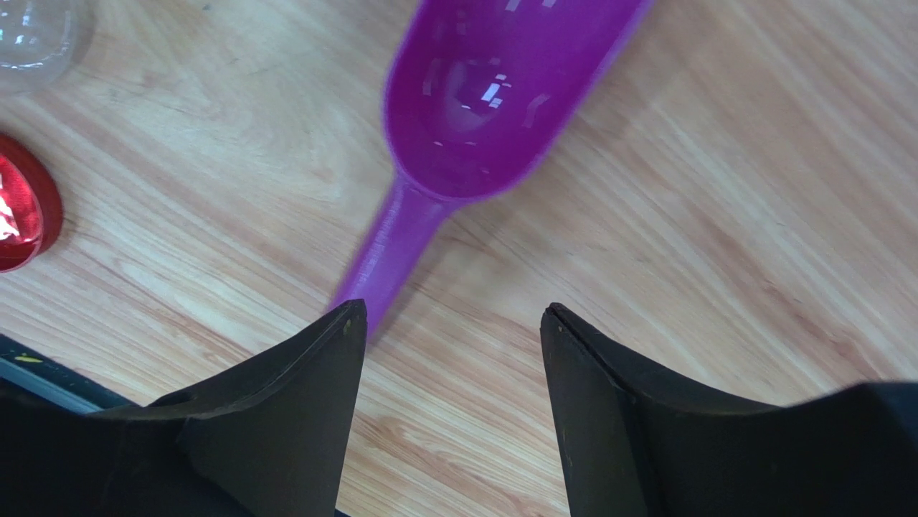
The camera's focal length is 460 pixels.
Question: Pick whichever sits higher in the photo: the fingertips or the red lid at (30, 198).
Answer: the red lid at (30, 198)

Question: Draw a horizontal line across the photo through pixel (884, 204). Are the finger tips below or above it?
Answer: below

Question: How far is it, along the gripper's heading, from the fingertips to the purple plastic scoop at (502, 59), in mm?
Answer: 75 mm

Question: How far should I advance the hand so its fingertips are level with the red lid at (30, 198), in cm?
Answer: 6.4 cm

